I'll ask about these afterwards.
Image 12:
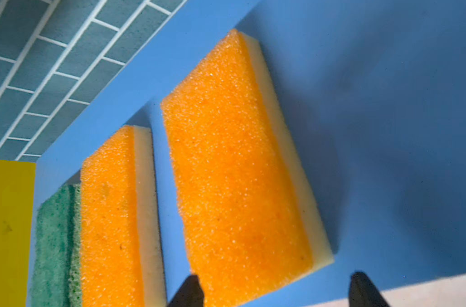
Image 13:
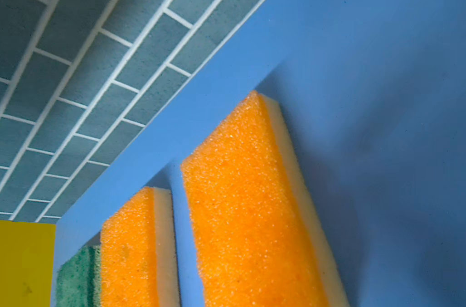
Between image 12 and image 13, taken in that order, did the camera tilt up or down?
up

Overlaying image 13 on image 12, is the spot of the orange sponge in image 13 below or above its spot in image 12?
below

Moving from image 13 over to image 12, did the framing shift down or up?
down

